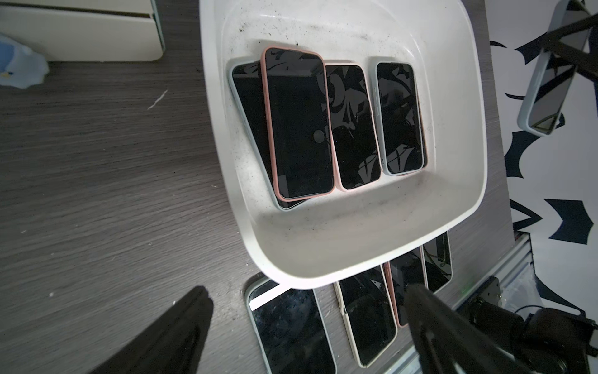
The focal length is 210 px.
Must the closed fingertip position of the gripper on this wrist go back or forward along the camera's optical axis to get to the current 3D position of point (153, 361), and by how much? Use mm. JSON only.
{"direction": "back", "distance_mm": 36}

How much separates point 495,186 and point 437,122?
0.939ft

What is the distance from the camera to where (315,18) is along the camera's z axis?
249mm

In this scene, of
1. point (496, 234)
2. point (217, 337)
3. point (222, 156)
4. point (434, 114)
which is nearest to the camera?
point (222, 156)

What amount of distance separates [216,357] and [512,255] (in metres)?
0.66

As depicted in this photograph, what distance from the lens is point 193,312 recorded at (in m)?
0.08

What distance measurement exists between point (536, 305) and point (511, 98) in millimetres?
508

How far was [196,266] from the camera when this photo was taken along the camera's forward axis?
0.20 meters

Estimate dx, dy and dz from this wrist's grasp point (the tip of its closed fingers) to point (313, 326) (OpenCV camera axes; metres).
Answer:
(0.011, 0.110, 0.150)

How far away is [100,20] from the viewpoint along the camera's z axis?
12.9 cm

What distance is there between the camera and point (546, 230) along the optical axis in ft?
1.72

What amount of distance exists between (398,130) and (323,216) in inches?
6.37

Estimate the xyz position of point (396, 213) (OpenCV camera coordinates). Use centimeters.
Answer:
(12.9, 4.2, 29.2)

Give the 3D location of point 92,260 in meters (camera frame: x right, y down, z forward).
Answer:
(-0.165, 0.058, 0.163)

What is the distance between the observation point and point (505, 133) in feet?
1.78

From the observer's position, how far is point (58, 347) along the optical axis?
153mm

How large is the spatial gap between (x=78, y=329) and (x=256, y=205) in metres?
0.16

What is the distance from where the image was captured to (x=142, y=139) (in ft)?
0.59

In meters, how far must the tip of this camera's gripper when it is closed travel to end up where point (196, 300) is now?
0.04

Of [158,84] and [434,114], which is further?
[434,114]

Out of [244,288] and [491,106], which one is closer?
[244,288]

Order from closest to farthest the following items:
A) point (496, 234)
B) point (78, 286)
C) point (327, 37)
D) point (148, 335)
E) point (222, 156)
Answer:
point (148, 335) → point (222, 156) → point (78, 286) → point (327, 37) → point (496, 234)

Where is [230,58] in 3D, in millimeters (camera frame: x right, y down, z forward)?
(-73, -114, 209)

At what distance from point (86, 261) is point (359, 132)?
0.29 m

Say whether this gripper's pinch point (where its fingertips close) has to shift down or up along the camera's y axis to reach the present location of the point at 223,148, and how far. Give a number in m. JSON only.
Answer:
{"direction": "up", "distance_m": 0.070}

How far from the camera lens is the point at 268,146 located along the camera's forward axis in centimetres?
21.6
